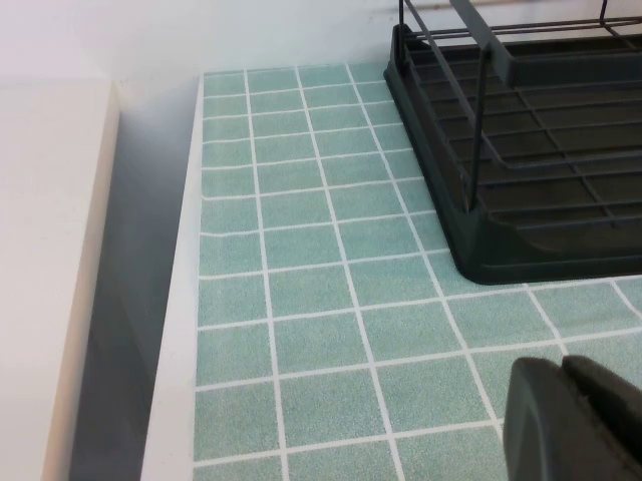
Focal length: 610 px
Q: Depth of the green tiled table @ (300,300) from the viewer?
Options: 35.0 centimetres | 72.8 centimetres | 314.2 centimetres | 151.2 centimetres
A: 35.0 centimetres
Q: How far apart, point to point, are the green tiled table @ (300,300) and the point at (303,358)?
Options: 1.5 centimetres | 2.5 centimetres | 4.4 centimetres | 7.5 centimetres
A: 4.4 centimetres
Q: Estimate the distance that separates the point at (556,269) and the pale counter @ (50,251).
Options: 16.5 centimetres | 31.6 centimetres | 8.6 centimetres | 60.5 centimetres
A: 31.6 centimetres
